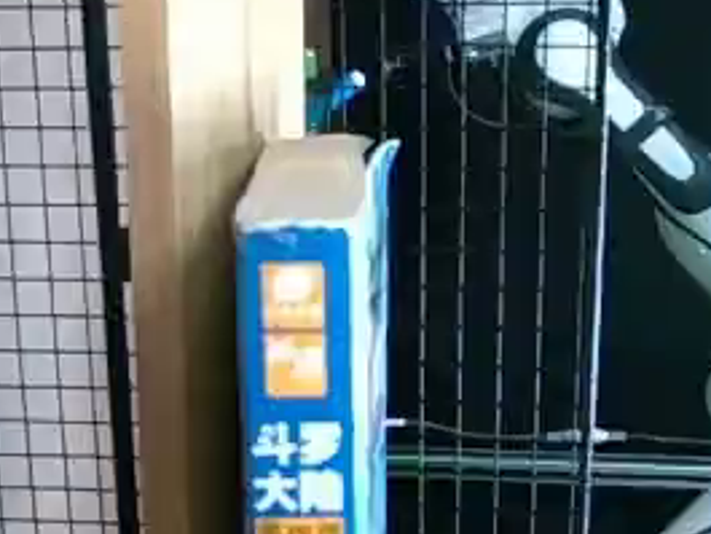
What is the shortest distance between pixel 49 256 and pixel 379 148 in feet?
1.014

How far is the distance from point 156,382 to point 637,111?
35.85 inches

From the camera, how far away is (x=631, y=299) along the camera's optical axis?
150.5 centimetres

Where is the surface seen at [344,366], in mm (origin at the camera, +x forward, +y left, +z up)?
(125, 1, -12)

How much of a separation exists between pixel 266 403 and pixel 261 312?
0.038 ft

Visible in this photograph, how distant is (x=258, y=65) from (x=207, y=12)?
5.0 cm

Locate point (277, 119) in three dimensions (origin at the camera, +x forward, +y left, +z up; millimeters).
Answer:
(282, 21, 40)

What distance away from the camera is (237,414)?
220 mm

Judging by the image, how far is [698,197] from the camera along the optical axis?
40.80 inches

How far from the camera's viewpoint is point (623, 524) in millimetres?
1567

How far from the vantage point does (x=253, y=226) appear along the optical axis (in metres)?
0.122

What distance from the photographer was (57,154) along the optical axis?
0.461m

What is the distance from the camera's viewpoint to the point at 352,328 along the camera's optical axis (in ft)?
0.407

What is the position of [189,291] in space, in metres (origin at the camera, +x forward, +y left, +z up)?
(0.198, 0.031, -0.005)

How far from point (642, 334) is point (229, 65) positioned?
1376 millimetres

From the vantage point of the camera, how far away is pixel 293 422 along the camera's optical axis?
0.127 metres

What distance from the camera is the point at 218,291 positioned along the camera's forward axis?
215 millimetres
